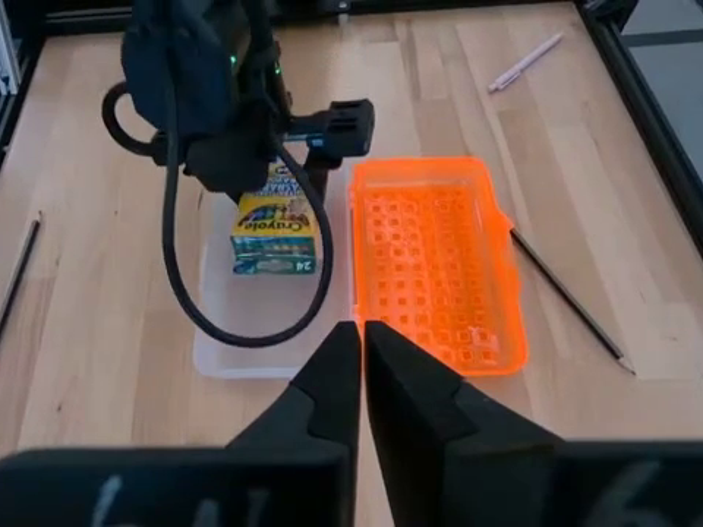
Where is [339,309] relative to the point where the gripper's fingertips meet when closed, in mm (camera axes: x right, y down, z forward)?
(-14, 23, 322)

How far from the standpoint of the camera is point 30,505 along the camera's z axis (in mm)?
34

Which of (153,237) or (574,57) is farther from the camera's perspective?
(574,57)

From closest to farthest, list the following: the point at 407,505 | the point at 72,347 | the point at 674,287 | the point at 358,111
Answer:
1. the point at 407,505
2. the point at 358,111
3. the point at 72,347
4. the point at 674,287

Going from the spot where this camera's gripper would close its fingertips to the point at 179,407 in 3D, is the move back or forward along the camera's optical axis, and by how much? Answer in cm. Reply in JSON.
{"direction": "forward", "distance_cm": 28.1}

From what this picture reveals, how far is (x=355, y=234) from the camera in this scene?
455 mm

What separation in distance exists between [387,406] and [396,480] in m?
0.01

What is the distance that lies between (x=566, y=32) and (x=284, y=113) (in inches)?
18.13

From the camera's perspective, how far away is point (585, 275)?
1.505 feet

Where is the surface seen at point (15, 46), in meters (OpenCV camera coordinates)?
(-0.441, -0.286, 0.588)

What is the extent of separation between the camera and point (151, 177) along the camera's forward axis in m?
0.51

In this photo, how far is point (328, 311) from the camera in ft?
1.41

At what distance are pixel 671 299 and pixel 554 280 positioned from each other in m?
0.10

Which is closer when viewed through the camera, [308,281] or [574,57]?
[308,281]

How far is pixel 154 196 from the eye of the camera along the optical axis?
0.49 metres

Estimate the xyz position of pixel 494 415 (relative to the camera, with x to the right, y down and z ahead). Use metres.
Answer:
(0.019, 0.020, 0.065)

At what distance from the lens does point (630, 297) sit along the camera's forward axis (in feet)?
1.47

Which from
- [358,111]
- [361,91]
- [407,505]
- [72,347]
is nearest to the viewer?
[407,505]

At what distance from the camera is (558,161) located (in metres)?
0.52

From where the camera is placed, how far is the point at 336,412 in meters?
0.07

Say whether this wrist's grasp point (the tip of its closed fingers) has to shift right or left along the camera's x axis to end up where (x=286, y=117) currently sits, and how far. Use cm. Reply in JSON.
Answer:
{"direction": "left", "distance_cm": 5.1}

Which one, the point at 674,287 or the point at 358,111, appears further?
the point at 674,287

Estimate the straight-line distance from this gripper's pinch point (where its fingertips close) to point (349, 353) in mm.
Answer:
24

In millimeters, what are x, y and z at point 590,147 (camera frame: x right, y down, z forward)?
(258, -126, 534)

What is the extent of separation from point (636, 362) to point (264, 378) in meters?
0.32

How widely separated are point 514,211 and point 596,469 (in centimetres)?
48.4

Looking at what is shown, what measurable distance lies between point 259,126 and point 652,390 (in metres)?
0.38
